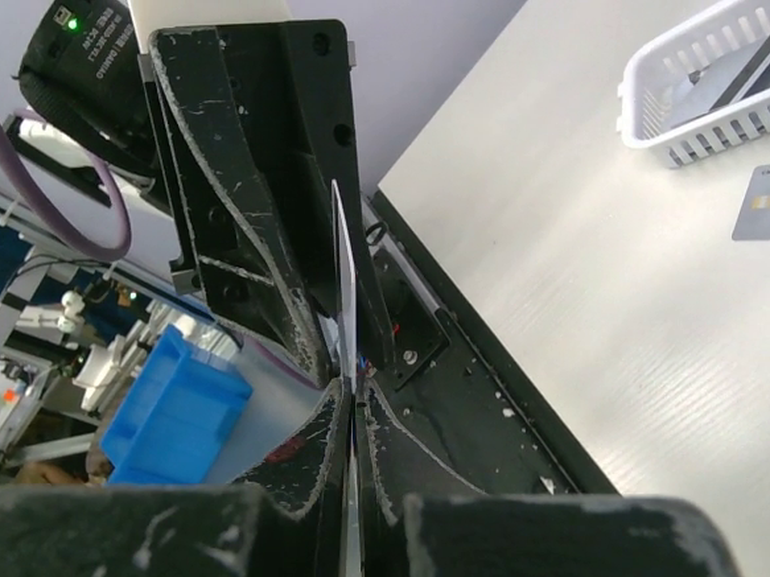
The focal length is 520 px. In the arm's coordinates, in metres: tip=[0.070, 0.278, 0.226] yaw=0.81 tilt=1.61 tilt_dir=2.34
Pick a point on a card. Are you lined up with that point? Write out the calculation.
Card: at (766, 209)
Going straight down, the gripper lands at: (672, 561)
Offset right in the image ≈ 0.127 m
Offset up in the image ≈ 0.167 m
Image right, in the arm's axes = (cos(yaw), sin(yaw)) = (cos(0.81), sin(0.81)) = (0.689, 0.724)
Image up, in the arm's axes = (-sin(yaw), cos(yaw)) = (-0.724, 0.689)
Move = offset right × image right + offset up × image up = 0.127 × (0.689, 0.724) + 0.167 × (-0.724, 0.689) = (-0.033, 0.207) m
New position = tip + move = (0.070, 0.278) + (-0.033, 0.207) = (0.037, 0.485) m
Distance to move = √((-0.033)² + 0.207²) = 0.210 m
Lined up (within 0.02 m)? 0.210 ≥ 0.02, so no
